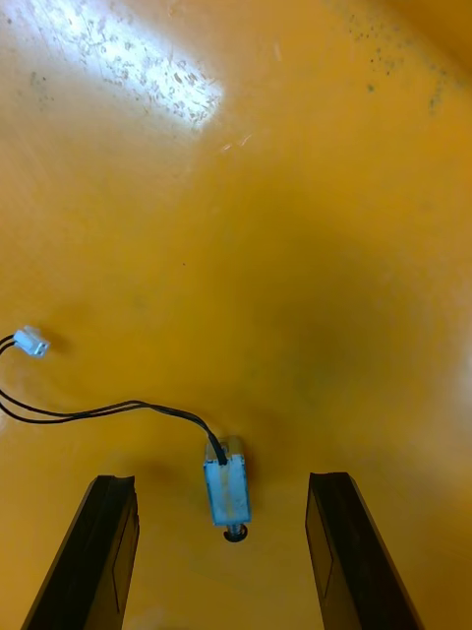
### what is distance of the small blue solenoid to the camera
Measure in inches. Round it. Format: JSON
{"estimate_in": 4}

